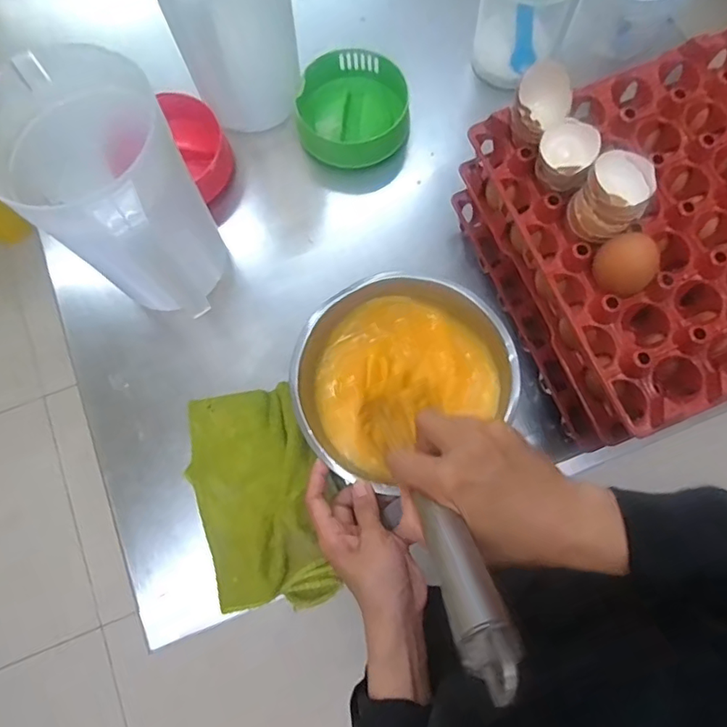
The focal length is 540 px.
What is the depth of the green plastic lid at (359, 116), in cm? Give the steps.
Opposite edges: (352, 48), (352, 170)
Physical span ≈ 13.9 cm
Span in the image = 170 − 48 = 122 px
Depth = focal length × physical span / span in the image = 540 × 13.9 / 122 = 61.5 cm
